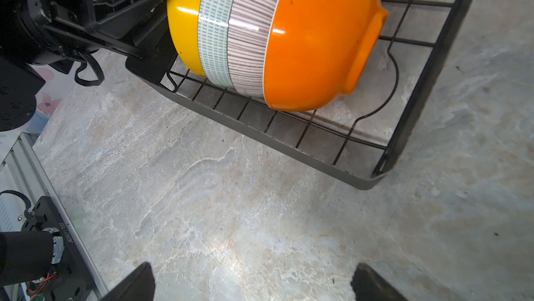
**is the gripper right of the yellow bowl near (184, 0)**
Yes

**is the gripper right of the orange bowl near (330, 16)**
No

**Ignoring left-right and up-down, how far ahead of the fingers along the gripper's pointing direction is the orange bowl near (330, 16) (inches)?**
3.6 in

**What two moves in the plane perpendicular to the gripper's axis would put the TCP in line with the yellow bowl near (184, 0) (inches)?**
Left by 2.2 in, up by 4.5 in

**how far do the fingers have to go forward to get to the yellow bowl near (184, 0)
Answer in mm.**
128 mm

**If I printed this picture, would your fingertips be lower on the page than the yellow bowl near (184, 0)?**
Yes

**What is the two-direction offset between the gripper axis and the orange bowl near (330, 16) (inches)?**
Right by 1.8 in, up by 4.0 in

